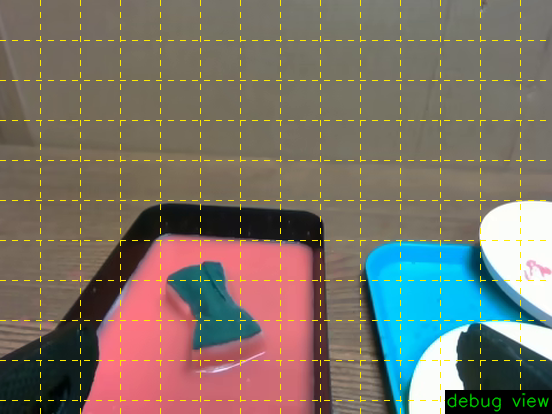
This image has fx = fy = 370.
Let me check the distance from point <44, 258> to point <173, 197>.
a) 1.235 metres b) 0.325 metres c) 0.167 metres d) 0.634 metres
c) 0.167 metres
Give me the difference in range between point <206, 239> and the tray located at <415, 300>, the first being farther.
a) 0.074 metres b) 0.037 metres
a) 0.074 metres
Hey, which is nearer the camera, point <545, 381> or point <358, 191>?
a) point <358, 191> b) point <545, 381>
b) point <545, 381>
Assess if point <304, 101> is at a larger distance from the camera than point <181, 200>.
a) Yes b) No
a) Yes
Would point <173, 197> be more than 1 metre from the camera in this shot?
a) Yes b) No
b) No
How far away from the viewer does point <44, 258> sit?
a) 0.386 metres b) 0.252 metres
a) 0.386 metres
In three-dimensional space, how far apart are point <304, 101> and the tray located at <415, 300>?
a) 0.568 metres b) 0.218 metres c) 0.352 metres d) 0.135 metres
c) 0.352 metres
